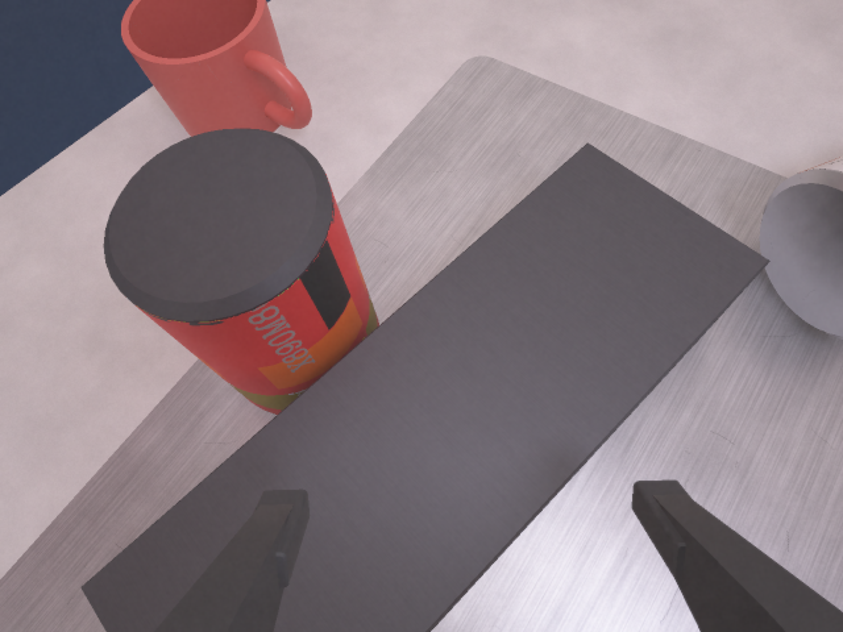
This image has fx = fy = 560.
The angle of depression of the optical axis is 64 degrees.
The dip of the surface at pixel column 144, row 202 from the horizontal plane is 0 degrees.
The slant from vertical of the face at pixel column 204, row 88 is 2 degrees.
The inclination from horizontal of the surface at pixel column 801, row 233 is 90 degrees.
